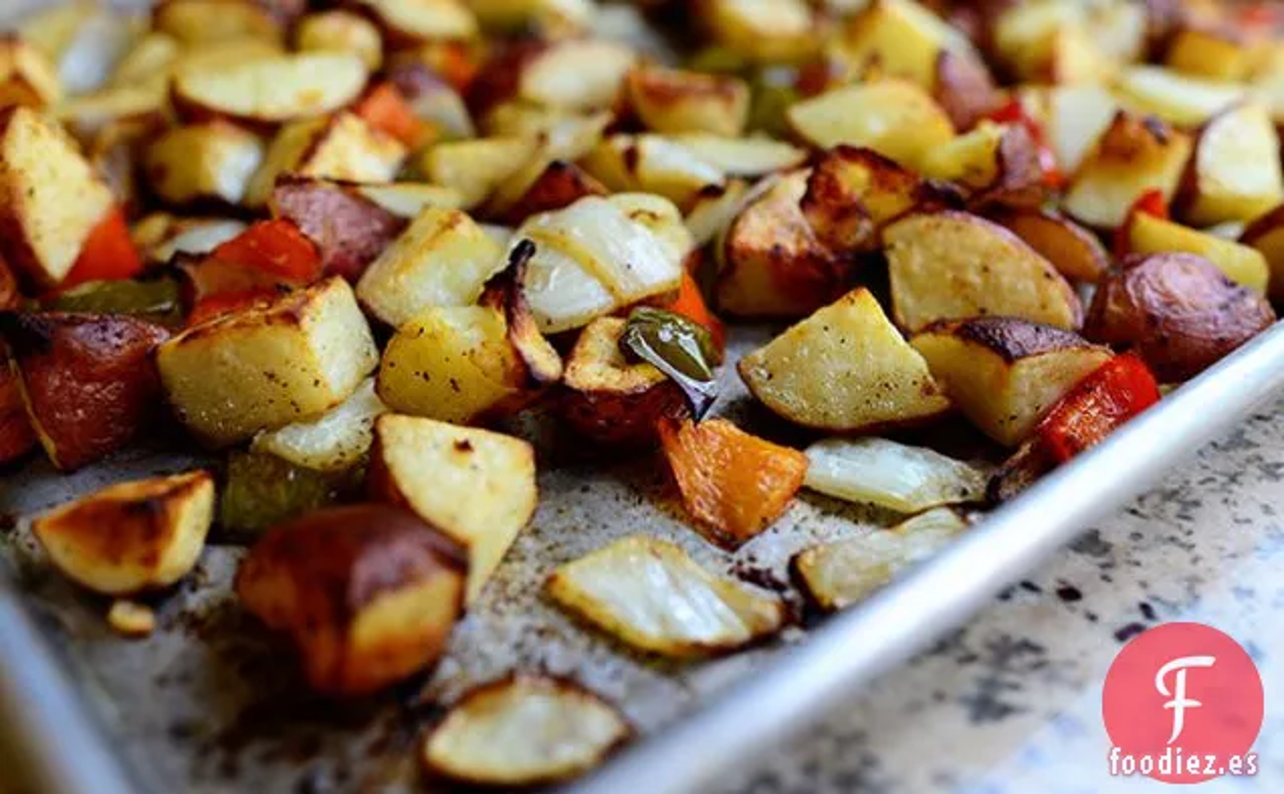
### Quick one: depth of the red bell pepper piece located at 1097,407?
Approximately 37.3 cm.

### At what distance from the camera does the surface at 659,328 appear?
Approximately 38.0 cm.

### Does the golden browned potato located at 356,594 lie beyond 60 cm of the camera? (yes/no)
No.

### Determine whether the surface at 152,578 is positioned at a distance of less than 50 cm from the camera. (yes/no)
Yes.

### I'd like to know which is nearer the camera: the surface at 766,295 or the surface at 491,469.
The surface at 491,469.

